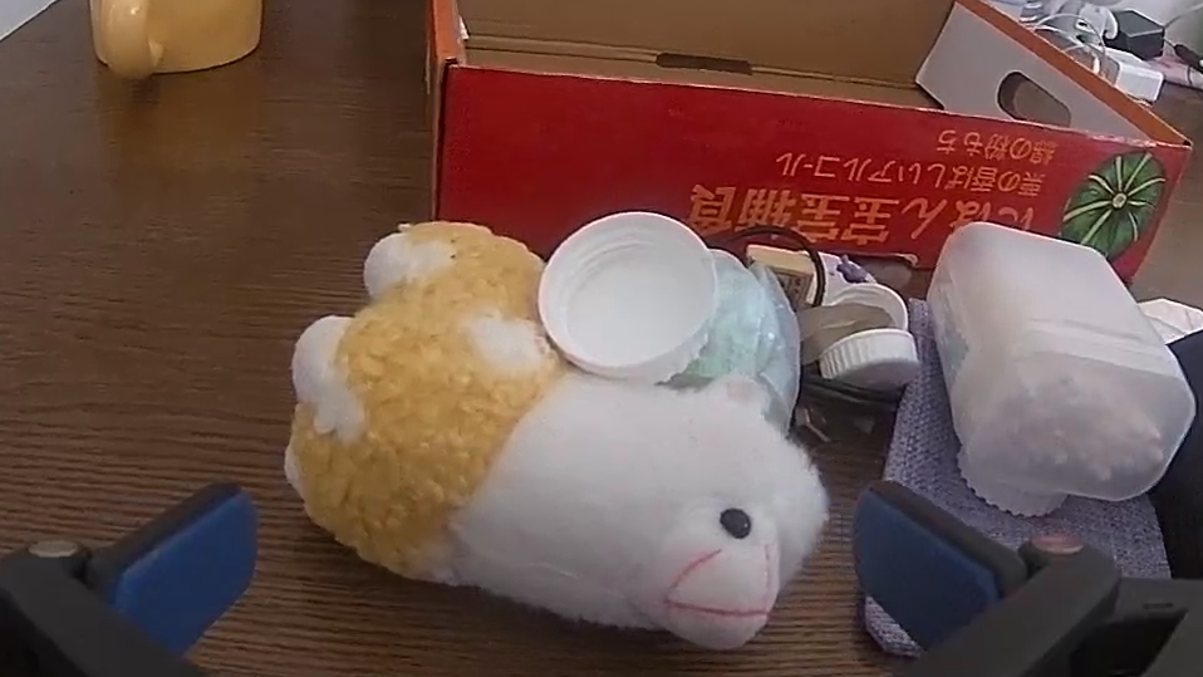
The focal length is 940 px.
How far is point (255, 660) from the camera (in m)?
0.181
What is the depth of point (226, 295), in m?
0.292
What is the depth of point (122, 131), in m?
0.388
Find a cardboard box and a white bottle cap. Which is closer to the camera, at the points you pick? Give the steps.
Cardboard box: at (725, 92), depth: about 30.2 cm
White bottle cap: at (627, 290), depth: about 21.2 cm
Comparison: 21.2 < 30.2
Closer: white bottle cap
